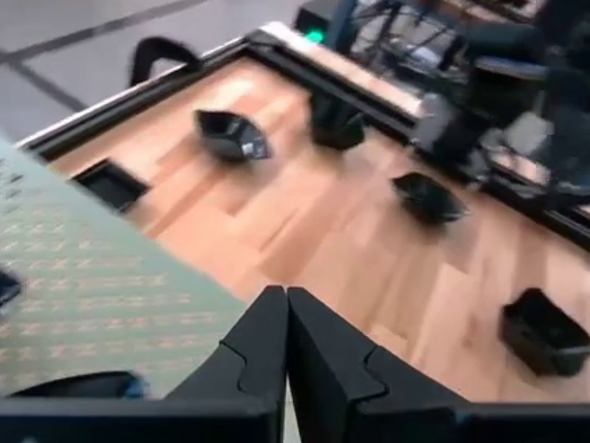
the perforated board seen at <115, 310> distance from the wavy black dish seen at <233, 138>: 0.380 metres
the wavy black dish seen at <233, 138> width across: 0.081 metres
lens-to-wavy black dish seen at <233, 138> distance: 0.551 metres
